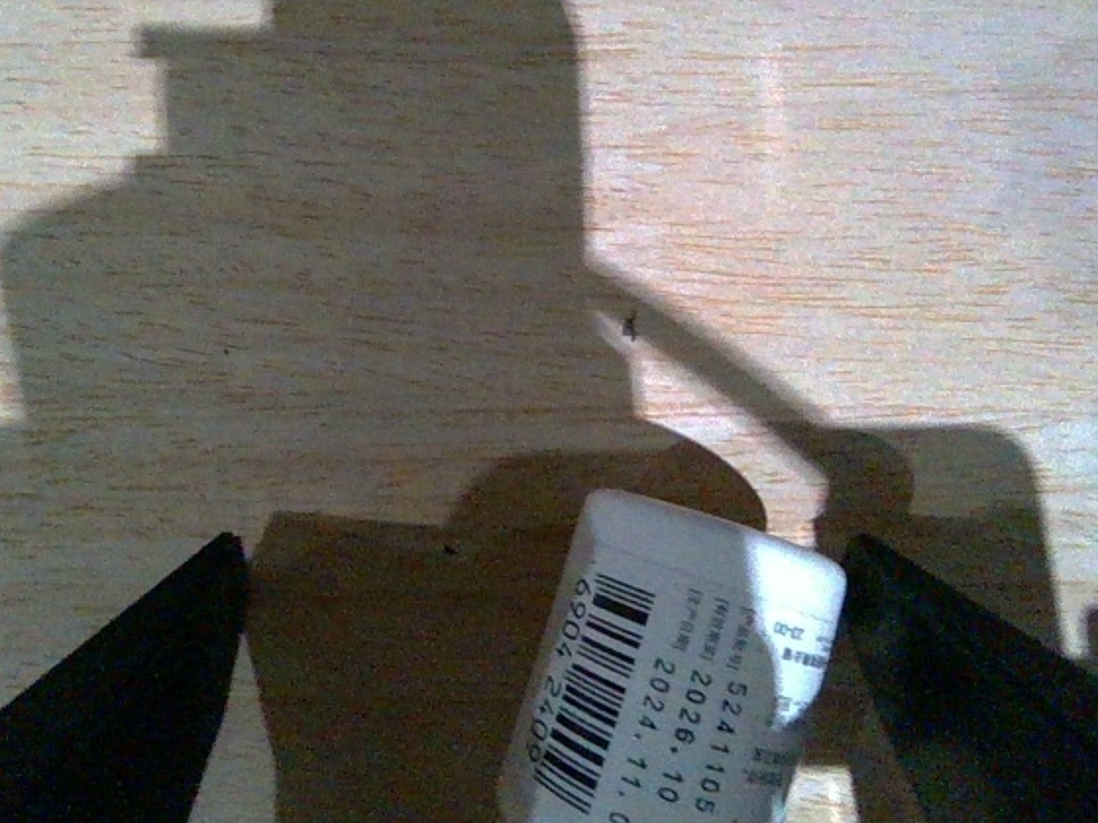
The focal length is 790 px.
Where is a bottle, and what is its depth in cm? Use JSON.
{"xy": [660, 733], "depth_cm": 8.0}
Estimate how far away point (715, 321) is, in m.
0.108
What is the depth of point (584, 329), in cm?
10.8
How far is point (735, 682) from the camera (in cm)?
8.1
